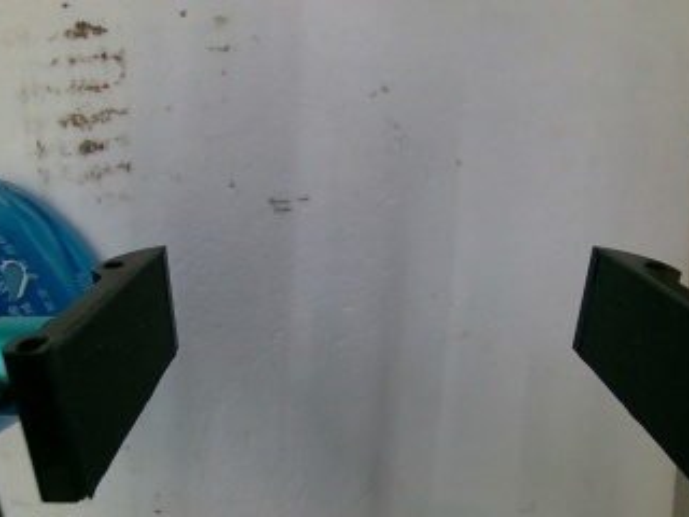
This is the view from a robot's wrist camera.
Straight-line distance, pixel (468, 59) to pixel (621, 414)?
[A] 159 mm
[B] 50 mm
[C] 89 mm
[A] 159 mm
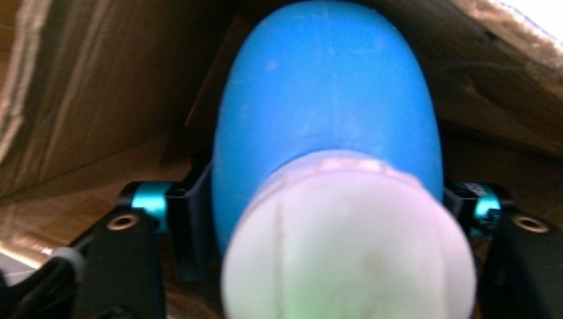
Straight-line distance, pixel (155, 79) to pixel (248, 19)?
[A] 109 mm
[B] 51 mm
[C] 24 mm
[A] 109 mm
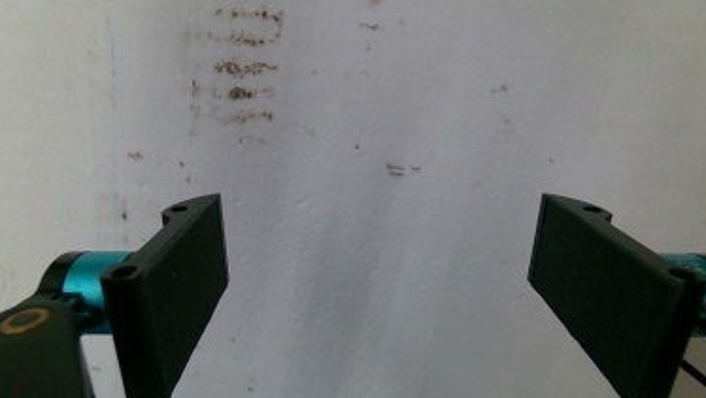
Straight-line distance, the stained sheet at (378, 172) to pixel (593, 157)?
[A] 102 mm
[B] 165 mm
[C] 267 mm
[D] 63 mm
[A] 102 mm
